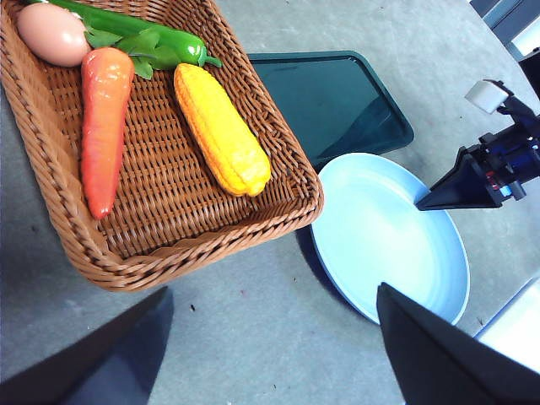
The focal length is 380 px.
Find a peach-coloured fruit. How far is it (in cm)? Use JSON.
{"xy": [51, 33], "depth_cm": 29.6}
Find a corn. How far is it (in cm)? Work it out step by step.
Location: (221, 132)
Edges: (179, 64), (258, 194)
Apparent size = √((258 − 179)² + (194 − 64)²) = 152 px
Physical size ≈ 13.7 cm
Depth = focal length × physical size ÷ apparent size = 380 × 13.7 ÷ 152 = 34.2 cm
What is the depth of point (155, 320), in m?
0.106
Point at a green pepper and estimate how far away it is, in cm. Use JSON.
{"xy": [144, 35], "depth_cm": 33.5}
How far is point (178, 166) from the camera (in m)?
0.331
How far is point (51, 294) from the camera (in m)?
0.255
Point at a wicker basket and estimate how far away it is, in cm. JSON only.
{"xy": [194, 228], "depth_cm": 31.0}
